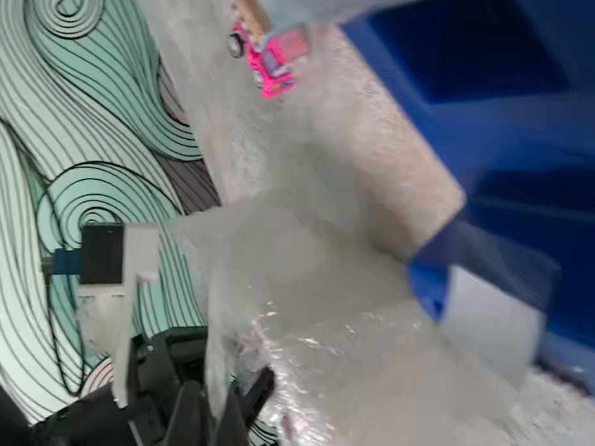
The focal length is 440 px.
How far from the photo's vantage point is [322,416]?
0.665ft

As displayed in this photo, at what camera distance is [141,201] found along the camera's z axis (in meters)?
0.632

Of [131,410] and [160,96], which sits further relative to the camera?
[160,96]

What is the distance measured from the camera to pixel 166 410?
0.233 meters

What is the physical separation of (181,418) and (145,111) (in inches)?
23.28

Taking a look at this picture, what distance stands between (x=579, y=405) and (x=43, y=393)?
659 mm

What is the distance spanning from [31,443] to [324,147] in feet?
0.722

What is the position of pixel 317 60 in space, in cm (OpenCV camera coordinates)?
(0.9, -7.6, 21.6)

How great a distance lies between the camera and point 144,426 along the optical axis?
0.224 m

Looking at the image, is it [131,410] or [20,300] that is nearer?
[131,410]

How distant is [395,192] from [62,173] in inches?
20.37

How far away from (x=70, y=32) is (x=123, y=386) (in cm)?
50.2

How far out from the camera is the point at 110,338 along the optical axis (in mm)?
241

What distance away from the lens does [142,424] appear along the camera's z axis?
223mm

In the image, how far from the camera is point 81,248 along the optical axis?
0.754 feet

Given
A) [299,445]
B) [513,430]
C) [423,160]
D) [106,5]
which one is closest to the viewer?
[423,160]

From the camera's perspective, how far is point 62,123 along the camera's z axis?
21.79 inches

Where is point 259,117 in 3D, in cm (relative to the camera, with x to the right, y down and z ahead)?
(-3.0, -7.7, 33.3)

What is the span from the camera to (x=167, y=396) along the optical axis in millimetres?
234

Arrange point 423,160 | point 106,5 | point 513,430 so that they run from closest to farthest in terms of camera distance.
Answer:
point 423,160
point 513,430
point 106,5

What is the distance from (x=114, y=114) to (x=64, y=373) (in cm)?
36.9

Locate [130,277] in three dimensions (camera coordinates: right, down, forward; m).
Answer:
(-0.095, 0.029, 0.239)

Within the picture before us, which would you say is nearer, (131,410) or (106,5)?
(131,410)
